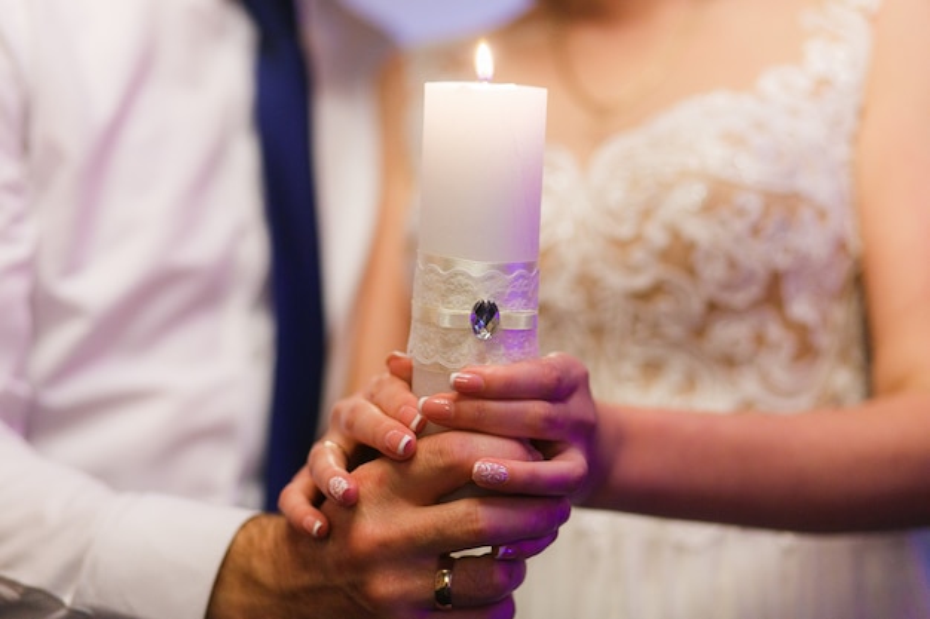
Question: For a 10cm opening, is the white candle near <476, 226> narrow enough?
Answer: yes

Question: How far should the jaws open to grab the lace trim on candle near <458, 303>? Roughly is fine.
Answer: 7cm

